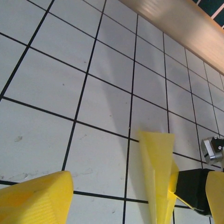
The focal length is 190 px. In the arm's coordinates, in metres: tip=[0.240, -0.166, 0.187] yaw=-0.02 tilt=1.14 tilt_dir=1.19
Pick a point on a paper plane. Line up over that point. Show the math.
Paper plane: at (158, 177)
Going straight down, the gripper lands at: (46, 205)
Error right in the image: about 0.148 m
Error up in the image: about 0.047 m
Image right, in the arm's axes = (cos(yaw), sin(yaw)) = (cos(-0.02), sin(-0.02)) = (1.000, -0.020)
Image up, in the arm's axes = (-sin(yaw), cos(yaw)) = (0.020, 1.000)
Move = error right * image right + error up * image up = 0.148 * (1.000, -0.020) + 0.047 * (0.020, 1.000) = (0.149, 0.044) m
Goal = tip + move = (0.240, -0.166) + (0.149, 0.044) = (0.389, -0.122) m
Length of the move = sqrt(0.149^2 + 0.044^2) = 0.155 m
Lined up to begin with (within 0.02 m)? 0.155 >= 0.02, so no
